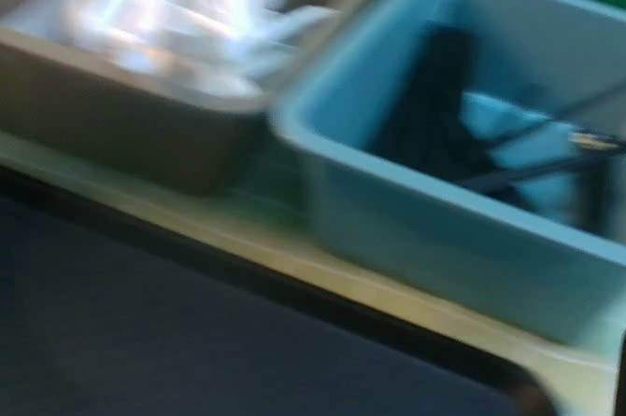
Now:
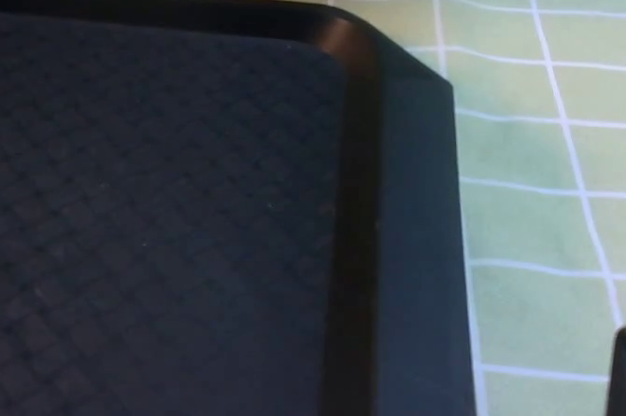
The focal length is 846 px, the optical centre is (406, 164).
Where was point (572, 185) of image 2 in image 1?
out of view
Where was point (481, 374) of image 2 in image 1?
out of view
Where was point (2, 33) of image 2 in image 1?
[281, 322]
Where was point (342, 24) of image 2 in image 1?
[533, 385]
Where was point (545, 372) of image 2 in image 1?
out of view
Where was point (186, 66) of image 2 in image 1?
[406, 388]
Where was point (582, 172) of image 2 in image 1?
out of view
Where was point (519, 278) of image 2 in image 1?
out of view
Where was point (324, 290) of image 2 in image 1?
out of view
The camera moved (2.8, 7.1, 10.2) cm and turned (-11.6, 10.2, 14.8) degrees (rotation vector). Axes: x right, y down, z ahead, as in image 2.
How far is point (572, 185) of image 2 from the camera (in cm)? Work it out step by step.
Match in image 1: out of view, so can't triangulate
Depth ≈ 31.4 cm
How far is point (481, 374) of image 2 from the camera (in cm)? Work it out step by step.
Match in image 1: out of view, so can't triangulate
Depth ≈ 25.4 cm
